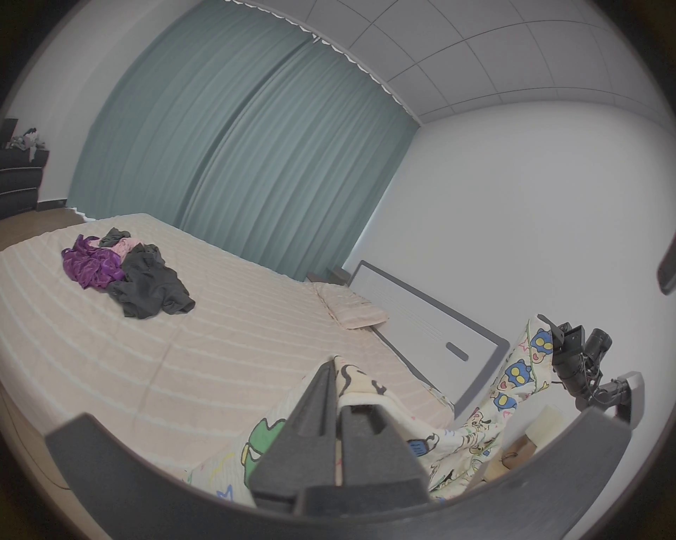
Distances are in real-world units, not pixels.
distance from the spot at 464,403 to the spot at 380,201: 2.04 metres
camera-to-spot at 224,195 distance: 1.42 metres
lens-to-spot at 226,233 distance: 1.54 metres
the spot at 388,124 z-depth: 1.79 metres
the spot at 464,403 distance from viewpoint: 0.69 metres
